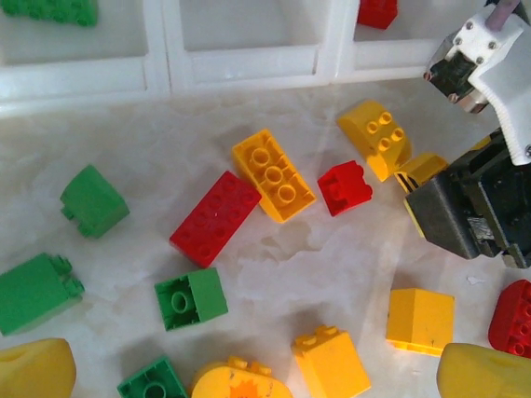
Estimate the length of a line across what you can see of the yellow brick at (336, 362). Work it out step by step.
True size ≈ 3.9 cm
Edge pixels: (304, 377), (357, 353)
Size in pixels = √((357 − 304)² + (377 − 353)²) = 58 px
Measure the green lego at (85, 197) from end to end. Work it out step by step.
True size ≈ 3.8 cm
Edge pixels: (71, 181), (112, 227)
Size in pixels = √((112 − 71)² + (227 − 181)²) = 62 px
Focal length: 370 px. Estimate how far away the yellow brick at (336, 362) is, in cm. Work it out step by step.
Depth = focal length × true size ÷ size in pixels = 370 × 3.9 ÷ 58 = 24.9 cm
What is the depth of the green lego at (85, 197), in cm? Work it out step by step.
Depth = focal length × true size ÷ size in pixels = 370 × 3.8 ÷ 62 = 22.7 cm
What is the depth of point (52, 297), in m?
0.205
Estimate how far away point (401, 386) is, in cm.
26.9
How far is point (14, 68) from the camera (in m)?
0.213
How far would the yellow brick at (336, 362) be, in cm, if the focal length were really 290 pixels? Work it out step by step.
Depth = focal length × true size ÷ size in pixels = 290 × 3.9 ÷ 58 = 19.5 cm
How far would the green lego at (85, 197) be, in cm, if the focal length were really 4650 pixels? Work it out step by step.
Depth = focal length × true size ÷ size in pixels = 4650 × 3.8 ÷ 62 = 285.0 cm
